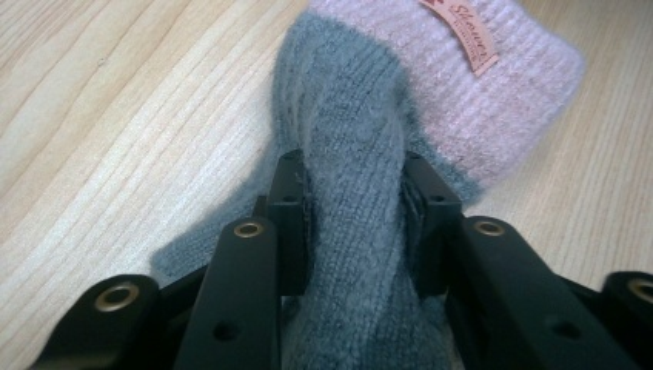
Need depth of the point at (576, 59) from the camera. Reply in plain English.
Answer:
Approximately 0.103 metres.
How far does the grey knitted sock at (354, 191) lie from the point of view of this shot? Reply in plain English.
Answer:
That's 0.083 metres.
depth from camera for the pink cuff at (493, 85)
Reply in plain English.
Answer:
The pink cuff at (493, 85) sits about 0.098 metres away.
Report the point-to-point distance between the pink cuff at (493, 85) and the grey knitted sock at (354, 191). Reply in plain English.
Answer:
Best guess: 0.054 metres.
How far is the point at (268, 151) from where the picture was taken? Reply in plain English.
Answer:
0.122 metres, roughly.
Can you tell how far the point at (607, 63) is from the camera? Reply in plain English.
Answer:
Approximately 0.151 metres.
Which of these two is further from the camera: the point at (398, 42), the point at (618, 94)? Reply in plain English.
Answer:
Probably the point at (618, 94).
